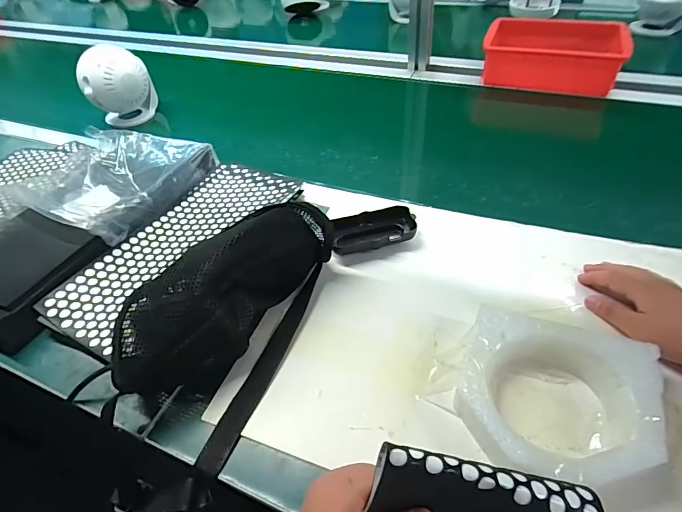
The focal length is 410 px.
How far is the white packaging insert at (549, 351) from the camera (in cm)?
33.9
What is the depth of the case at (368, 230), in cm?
51.2
